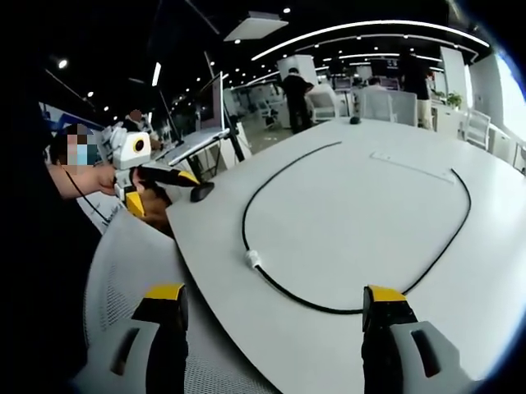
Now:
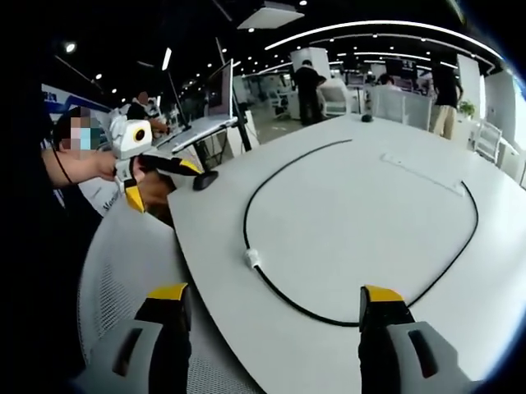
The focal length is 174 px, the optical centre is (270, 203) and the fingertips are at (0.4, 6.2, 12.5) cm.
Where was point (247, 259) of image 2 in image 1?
[248, 260]
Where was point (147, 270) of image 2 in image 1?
[151, 279]
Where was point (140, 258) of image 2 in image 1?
[143, 268]
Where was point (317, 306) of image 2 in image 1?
[317, 298]
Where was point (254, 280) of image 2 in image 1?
[255, 279]
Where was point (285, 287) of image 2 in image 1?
[286, 283]
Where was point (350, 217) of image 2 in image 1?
[345, 213]
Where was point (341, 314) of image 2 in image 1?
[341, 303]
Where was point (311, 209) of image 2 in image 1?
[307, 209]
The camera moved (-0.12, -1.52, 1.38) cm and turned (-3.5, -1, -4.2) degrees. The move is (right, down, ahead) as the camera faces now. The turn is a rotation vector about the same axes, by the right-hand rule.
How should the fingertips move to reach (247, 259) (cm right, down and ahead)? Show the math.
Match in image 1: (248, 260)
Lens distortion: too large to triangulate
Depth ≈ 26.9 cm
Right of the camera ≈ -3.6 cm
Down from the camera ≈ 9.1 cm
Offset = (right, down, depth) - fingertips = (-3.6, 9.1, 26.9) - (0.4, 6.2, 12.5) = (-4.0, 2.9, 14.4) cm
Between the fingers? no
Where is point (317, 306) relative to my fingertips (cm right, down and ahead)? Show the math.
Match in image 1: (317, 298)
Lens distortion: too large to triangulate
Depth ≈ 18.9 cm
Right of the camera ≈ 6.1 cm
Down from the camera ≈ 13.2 cm
Offset = (right, down, depth) - fingertips = (6.1, 13.2, 18.9) - (0.4, 6.2, 12.5) = (5.7, 7.0, 6.4) cm
Between the fingers? no
